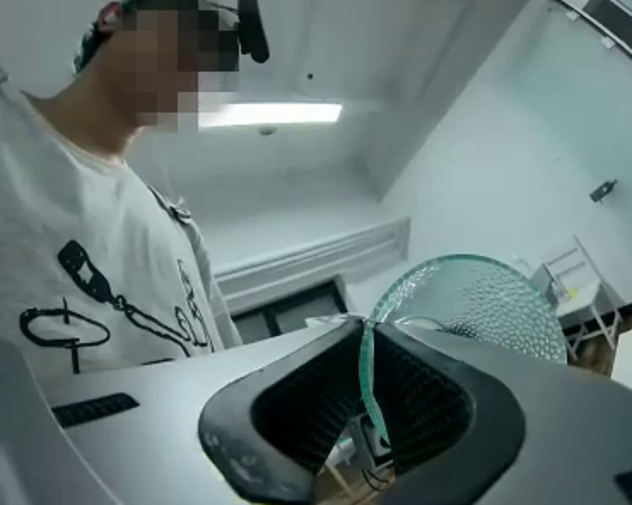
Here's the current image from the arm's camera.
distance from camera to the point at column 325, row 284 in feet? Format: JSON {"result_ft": 10.8}
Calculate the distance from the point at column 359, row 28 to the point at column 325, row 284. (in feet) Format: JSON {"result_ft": 9.6}
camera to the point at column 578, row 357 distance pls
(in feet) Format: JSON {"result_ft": 4.4}
